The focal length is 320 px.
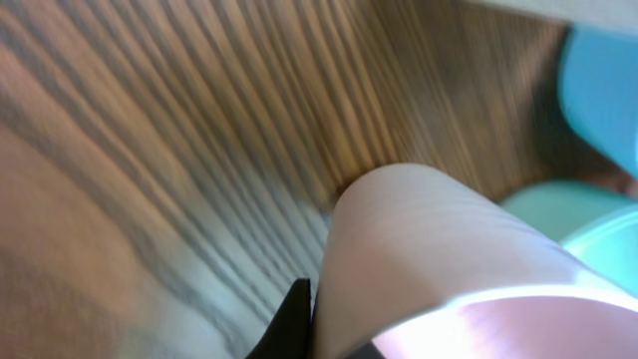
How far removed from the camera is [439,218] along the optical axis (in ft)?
0.287

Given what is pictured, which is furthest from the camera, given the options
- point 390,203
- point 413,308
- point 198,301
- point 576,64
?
point 198,301

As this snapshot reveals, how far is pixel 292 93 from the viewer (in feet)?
0.389

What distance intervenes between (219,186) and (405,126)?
3.18 inches

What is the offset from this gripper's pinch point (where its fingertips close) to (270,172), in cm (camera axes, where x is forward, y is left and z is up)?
(3.7, 1.9, 3.7)

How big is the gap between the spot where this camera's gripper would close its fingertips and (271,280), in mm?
72

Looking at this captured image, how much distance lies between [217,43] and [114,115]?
4.2 centimetres

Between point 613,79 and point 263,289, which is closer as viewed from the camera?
point 613,79

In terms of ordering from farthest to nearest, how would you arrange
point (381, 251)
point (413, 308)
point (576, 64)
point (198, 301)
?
point (198, 301)
point (576, 64)
point (381, 251)
point (413, 308)

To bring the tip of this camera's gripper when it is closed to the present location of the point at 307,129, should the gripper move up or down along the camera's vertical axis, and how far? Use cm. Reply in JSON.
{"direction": "up", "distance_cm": 5.4}

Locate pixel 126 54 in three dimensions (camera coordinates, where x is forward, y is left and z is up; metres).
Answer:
(0.100, 0.061, 0.039)

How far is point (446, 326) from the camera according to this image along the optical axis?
12.5 centimetres

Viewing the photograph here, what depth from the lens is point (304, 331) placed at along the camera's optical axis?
6.5cm

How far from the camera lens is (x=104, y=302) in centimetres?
14.4

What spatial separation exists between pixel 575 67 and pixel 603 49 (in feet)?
0.038

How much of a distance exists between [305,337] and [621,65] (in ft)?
0.460

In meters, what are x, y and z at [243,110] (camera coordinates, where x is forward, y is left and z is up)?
(0.117, 0.028, 0.026)

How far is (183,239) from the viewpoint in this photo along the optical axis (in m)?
0.138

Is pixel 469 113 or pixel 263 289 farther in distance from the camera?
pixel 263 289

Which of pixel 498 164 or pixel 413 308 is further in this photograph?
pixel 498 164

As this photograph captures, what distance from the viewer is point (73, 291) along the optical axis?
0.450ft

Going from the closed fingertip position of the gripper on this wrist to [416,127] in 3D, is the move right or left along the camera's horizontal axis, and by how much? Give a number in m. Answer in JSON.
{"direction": "right", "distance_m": 0.042}

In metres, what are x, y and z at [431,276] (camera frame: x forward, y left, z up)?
(0.066, -0.023, -0.020)

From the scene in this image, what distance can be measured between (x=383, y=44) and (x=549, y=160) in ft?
0.381

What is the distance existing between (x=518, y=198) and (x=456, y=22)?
3.94 inches

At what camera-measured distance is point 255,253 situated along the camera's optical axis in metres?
0.151

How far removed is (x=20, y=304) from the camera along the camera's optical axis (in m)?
0.134
